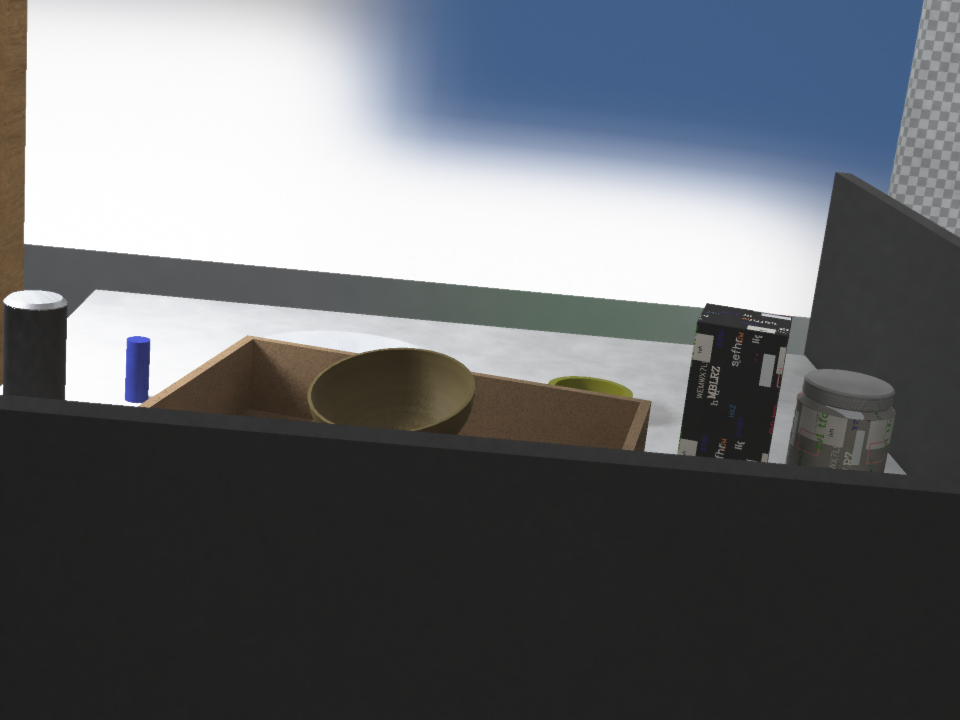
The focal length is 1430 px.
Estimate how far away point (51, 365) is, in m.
1.243
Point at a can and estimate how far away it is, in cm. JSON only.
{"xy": [35, 344], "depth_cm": 123.0}
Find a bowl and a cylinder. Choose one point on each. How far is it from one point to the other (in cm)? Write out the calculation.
Bowl: at (395, 391), depth ≈ 131.6 cm
Cylinder: at (137, 369), depth ≈ 139.9 cm
Difference in the image plane ≈ 25.7 cm
Depth difference = 139.9 - 131.6 = 8.3 cm
Straight-line distance = sqrt(difference in the image plane^2 + depth difference^2) = sqrt(25.7^2 + 8.3^2) = 27.0 cm
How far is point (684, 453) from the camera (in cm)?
120.2
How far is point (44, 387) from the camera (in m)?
1.245
